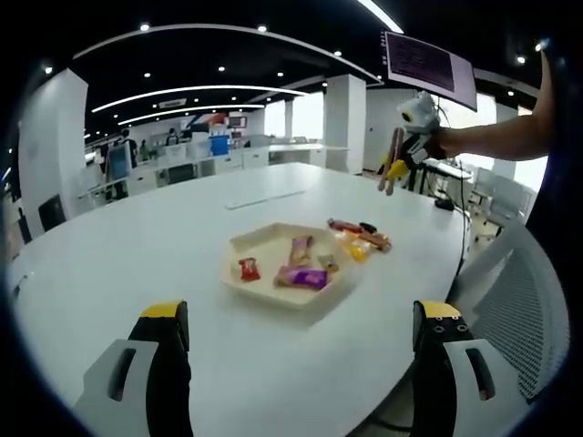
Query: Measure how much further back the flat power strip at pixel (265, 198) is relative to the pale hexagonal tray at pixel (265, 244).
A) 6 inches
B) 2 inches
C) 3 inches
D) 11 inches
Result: D
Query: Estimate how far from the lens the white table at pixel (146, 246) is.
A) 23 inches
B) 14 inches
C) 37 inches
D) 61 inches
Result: B
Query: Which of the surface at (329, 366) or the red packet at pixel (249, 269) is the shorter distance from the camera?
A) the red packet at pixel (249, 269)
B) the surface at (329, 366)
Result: B
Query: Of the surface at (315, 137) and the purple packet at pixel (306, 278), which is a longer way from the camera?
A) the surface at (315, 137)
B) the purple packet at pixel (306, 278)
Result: A
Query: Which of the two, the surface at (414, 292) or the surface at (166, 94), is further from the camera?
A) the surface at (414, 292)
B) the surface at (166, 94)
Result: B
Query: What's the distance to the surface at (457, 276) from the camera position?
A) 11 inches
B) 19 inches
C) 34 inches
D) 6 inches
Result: A
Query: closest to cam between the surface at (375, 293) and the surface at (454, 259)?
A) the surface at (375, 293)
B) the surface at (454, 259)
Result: A
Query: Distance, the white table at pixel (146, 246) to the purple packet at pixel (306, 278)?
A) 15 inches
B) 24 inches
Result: A
